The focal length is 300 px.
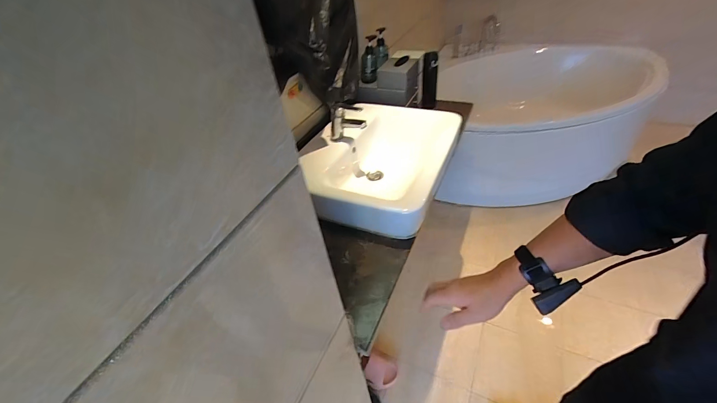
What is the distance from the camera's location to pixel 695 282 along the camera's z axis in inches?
45.19

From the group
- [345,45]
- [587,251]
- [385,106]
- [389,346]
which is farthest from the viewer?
[389,346]

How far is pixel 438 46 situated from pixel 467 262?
1.75 meters

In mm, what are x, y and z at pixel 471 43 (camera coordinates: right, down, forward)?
(787, -1102, 2105)

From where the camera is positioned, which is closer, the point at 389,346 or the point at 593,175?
the point at 389,346

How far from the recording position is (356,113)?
36.18 inches

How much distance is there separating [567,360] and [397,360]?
0.64m

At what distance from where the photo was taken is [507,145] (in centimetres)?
149.3

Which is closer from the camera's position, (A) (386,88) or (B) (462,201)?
(A) (386,88)

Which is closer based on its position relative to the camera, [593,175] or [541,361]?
[541,361]

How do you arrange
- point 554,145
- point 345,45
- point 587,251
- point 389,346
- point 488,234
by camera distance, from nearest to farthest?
point 587,251
point 345,45
point 389,346
point 554,145
point 488,234

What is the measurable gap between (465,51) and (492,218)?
1.23m

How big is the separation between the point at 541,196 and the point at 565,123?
1.475ft

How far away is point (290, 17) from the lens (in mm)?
804

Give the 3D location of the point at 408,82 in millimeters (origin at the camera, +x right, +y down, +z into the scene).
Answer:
(196, -462, 1176)

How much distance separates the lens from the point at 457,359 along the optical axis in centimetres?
120.7

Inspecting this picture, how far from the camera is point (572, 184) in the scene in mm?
1670

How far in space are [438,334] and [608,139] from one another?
1.29 m

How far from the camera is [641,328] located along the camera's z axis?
1.17 metres

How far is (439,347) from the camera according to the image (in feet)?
4.07

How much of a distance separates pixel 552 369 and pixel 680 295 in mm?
585

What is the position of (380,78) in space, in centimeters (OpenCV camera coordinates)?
(8.1, -45.7, 112.6)

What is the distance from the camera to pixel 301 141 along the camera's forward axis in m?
1.04
